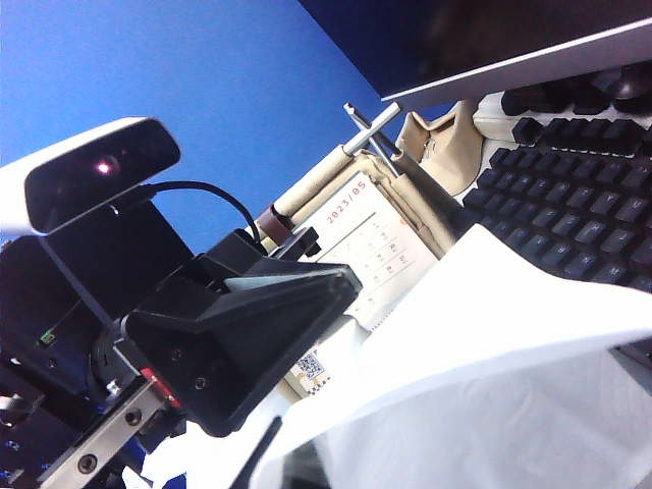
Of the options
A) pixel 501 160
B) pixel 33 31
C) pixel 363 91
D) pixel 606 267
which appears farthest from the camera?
pixel 363 91

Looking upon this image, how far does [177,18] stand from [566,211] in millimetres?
427

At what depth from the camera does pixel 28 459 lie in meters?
0.157

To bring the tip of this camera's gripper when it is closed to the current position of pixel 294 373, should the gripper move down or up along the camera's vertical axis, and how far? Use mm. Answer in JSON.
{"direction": "down", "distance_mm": 72}

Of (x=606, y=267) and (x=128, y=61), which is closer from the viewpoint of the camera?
(x=606, y=267)

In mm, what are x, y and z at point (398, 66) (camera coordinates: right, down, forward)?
(42, -111, 293)

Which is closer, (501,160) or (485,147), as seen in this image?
(501,160)

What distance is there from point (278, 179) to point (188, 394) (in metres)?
0.421

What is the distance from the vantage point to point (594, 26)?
0.174 m

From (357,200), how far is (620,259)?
15.8cm

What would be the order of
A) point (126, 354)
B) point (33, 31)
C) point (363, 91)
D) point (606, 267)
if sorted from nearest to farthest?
point (126, 354) < point (606, 267) < point (33, 31) < point (363, 91)

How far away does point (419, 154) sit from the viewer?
1.881ft

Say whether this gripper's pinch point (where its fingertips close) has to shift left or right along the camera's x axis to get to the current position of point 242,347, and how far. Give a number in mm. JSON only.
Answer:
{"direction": "left", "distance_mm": 25}

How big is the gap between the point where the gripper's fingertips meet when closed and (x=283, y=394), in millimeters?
315

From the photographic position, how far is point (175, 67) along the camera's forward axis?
505 mm

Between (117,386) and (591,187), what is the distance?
27.7 cm

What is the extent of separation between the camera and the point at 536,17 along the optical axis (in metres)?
0.190

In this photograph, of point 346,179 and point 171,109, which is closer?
point 346,179

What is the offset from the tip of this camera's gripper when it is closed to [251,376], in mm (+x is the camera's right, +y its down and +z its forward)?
(-22, 14, 82)

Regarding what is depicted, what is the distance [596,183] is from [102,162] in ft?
0.882

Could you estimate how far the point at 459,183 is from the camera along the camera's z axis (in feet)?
1.528

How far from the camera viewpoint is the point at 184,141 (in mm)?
530

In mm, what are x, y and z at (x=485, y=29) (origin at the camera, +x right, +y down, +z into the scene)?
(71, -99, 215)

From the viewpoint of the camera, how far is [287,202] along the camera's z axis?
1.110ft

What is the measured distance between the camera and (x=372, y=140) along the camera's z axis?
1.025ft

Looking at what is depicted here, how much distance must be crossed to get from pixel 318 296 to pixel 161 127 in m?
0.104

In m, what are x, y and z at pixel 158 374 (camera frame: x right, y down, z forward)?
(-0.063, 0.047, 0.168)
